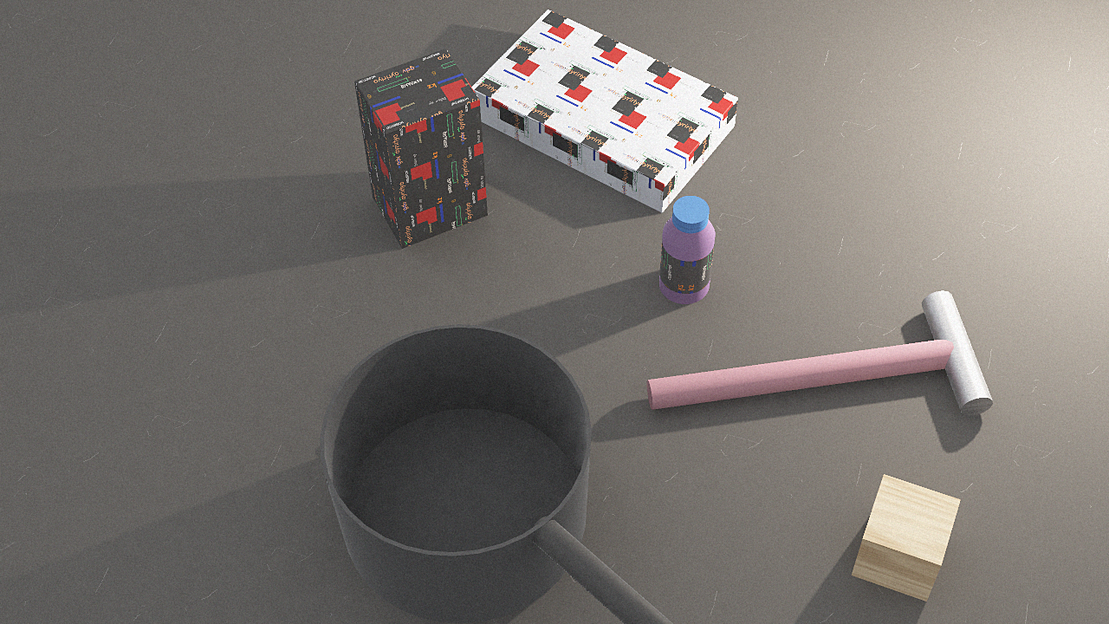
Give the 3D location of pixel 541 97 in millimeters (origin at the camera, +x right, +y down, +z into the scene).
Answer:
(-12, -199, 1468)

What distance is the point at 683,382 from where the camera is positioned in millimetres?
1295

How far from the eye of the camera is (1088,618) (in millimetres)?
1195

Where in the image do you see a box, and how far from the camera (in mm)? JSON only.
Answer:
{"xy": [605, 109], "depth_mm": 1458}

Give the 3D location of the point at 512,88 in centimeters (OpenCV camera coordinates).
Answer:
(-3.9, -20.8, 147.5)

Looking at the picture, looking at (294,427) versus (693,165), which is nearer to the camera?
(294,427)

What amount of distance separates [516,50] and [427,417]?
398mm

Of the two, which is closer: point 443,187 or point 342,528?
point 342,528

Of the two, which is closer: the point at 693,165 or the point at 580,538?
the point at 580,538

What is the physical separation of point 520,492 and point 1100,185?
620 millimetres

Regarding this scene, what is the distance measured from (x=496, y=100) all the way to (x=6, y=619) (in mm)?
622

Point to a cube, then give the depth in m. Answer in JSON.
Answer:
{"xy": [905, 537], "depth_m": 1.171}

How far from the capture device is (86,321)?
1.370m

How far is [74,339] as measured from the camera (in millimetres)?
1359

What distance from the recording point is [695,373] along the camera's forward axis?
1.303 m

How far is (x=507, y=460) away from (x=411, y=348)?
0.127 m

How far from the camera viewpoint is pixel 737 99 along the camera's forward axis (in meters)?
1.468

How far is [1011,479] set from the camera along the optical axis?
1.267 meters

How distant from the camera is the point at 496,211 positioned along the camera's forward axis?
4.721 feet
